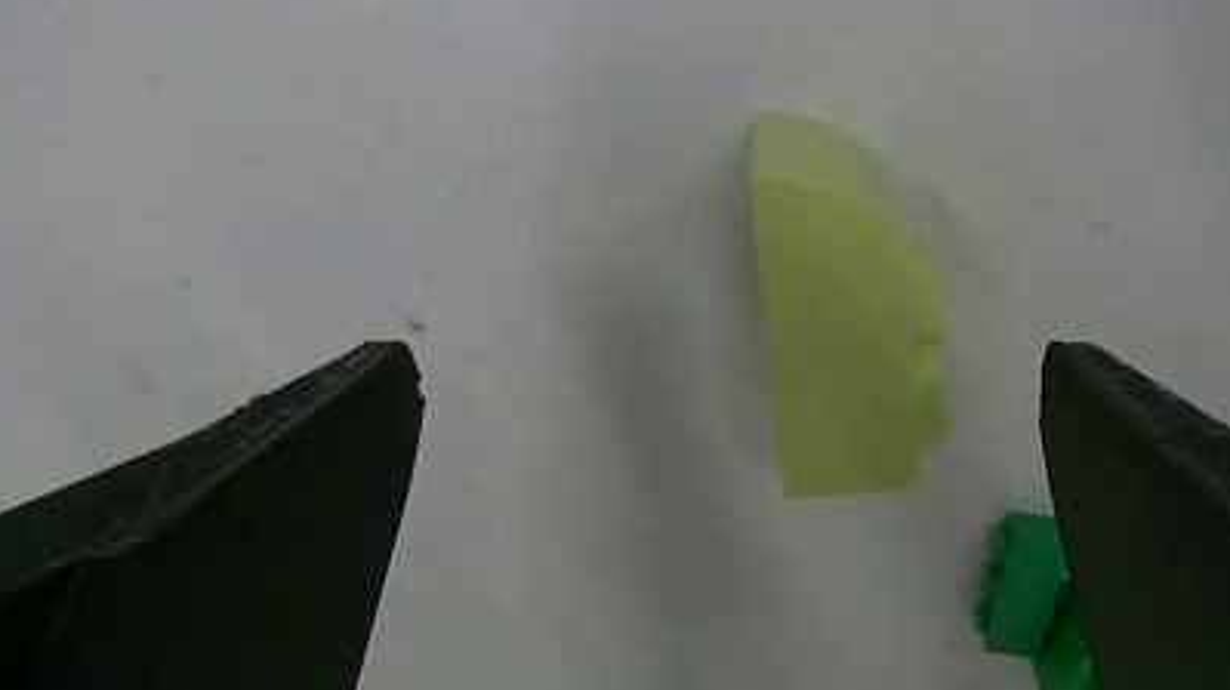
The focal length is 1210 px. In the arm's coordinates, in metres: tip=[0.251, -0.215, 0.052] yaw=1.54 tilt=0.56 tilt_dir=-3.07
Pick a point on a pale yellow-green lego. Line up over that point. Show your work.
Pale yellow-green lego: at (852, 284)
Spot straight below the gripper: (746, 259)
Gap right in the image ≈ 0.016 m
Gap up in the image ≈ 0.007 m (measured in the arm's xy plane; from this camera angle, the point appears below the landing spot)
Image right, in the arm's axes = (cos(yaw), sin(yaw)) = (cos(1.54), sin(1.54)) = (0.031, 1.000)
Image up, in the arm's axes = (-sin(yaw), cos(yaw)) = (-1.000, 0.031)
Move = gap right * image right + gap up * image up = 0.016 * (0.031, 1.000) + 0.007 * (-1.000, 0.031) = (-0.007, 0.016) m
New position = tip + move = (0.251, -0.215) + (-0.007, 0.016) = (0.244, -0.199) m
Length of the move = sqrt((-0.007)^2 + 0.016^2) = 0.017 m
Lined up to begin with (within 0.02 m)? 0.017 < 0.02, so yes
